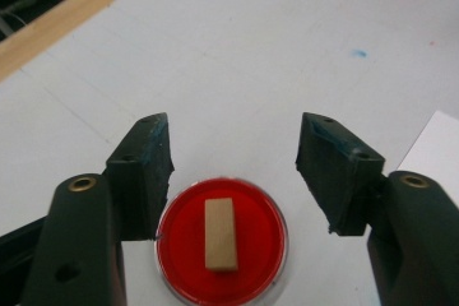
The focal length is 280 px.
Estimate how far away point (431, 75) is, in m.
0.218
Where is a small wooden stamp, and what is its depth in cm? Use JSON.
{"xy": [219, 232], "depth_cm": 14.1}
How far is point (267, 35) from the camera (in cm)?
26.4
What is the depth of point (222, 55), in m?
0.258
